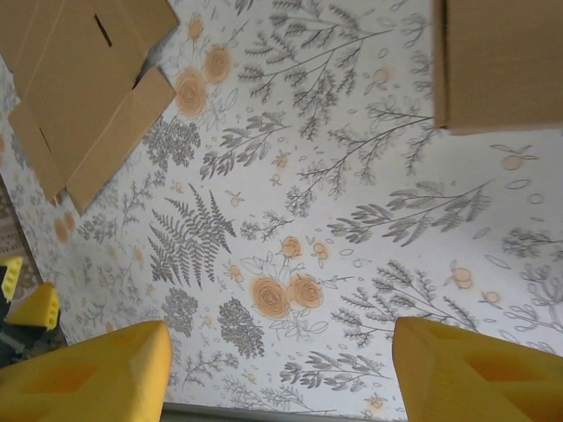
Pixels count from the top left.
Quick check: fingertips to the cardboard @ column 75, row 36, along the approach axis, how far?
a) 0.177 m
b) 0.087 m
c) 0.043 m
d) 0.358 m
d
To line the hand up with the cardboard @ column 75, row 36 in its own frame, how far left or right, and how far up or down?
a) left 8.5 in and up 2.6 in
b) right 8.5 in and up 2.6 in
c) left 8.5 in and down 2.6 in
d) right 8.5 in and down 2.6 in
a
